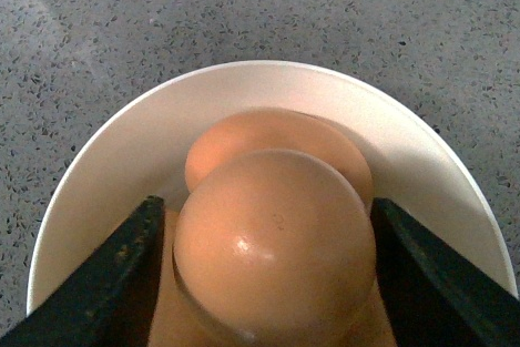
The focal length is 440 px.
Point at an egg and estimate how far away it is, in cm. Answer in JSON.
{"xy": [274, 246], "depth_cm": 7.7}
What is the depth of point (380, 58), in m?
0.19
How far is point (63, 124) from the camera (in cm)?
17.5
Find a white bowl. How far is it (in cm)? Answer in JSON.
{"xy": [133, 155], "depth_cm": 12.6}
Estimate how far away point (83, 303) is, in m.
0.07
